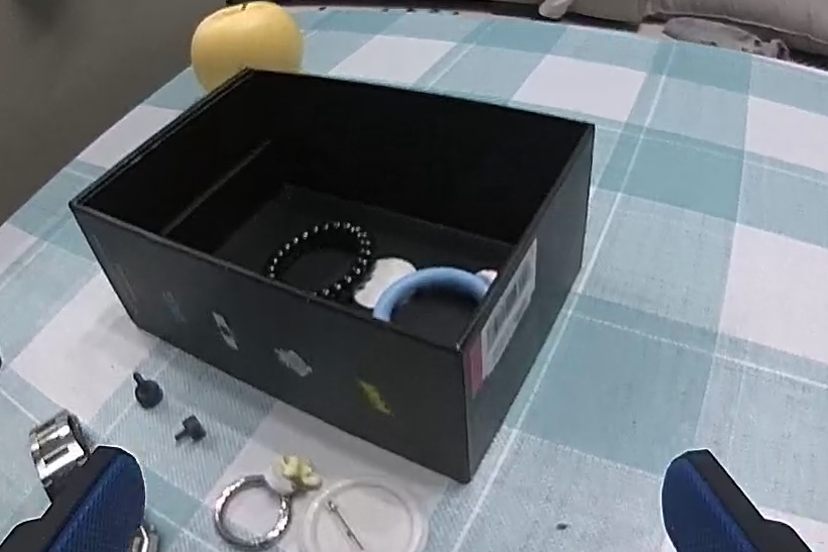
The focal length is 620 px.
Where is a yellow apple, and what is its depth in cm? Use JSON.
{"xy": [249, 45], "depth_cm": 36.3}
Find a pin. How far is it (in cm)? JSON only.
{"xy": [367, 528], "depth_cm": 19.1}
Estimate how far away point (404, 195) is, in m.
0.29
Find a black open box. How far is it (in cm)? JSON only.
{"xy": [285, 318], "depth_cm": 18.6}
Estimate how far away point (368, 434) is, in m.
0.21
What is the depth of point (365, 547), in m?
0.18
